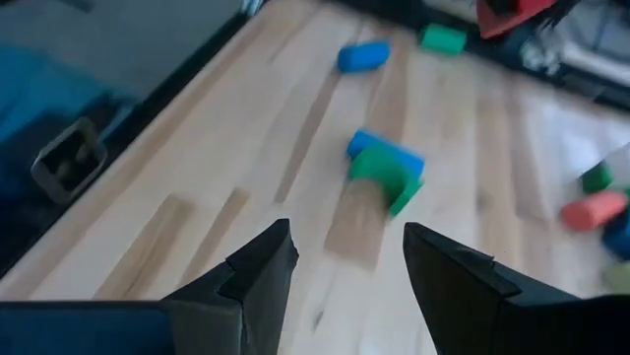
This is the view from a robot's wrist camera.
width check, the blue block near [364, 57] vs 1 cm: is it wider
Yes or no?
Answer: Yes.
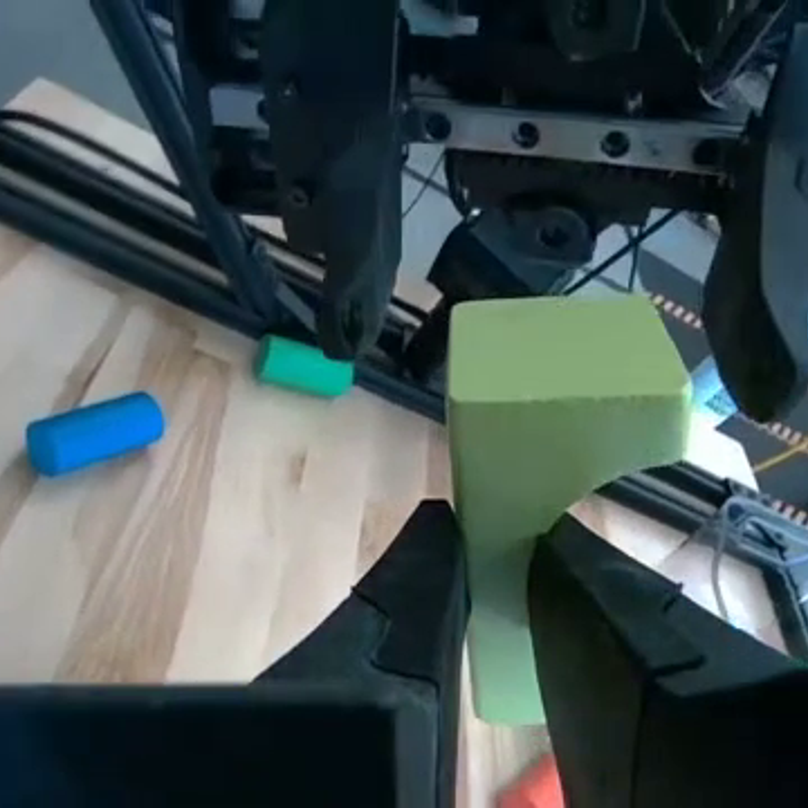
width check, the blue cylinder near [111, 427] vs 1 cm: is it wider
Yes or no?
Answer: Yes.
